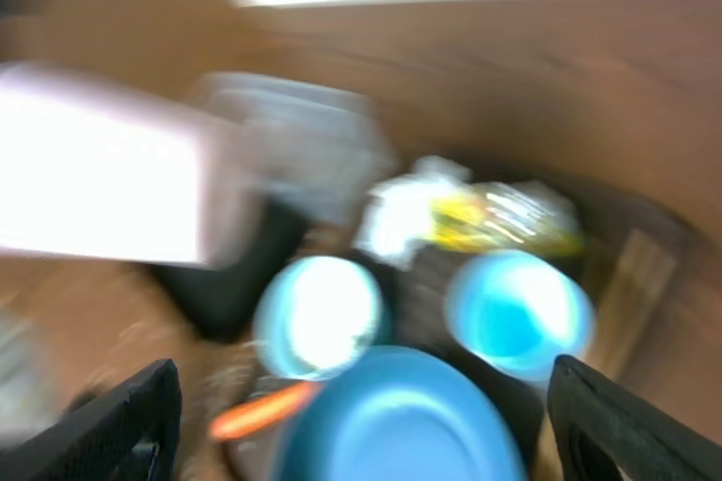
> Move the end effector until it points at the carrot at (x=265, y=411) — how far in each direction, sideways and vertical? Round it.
10 centimeters to the left / 28 centimeters down
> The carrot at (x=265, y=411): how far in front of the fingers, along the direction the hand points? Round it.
26 centimeters
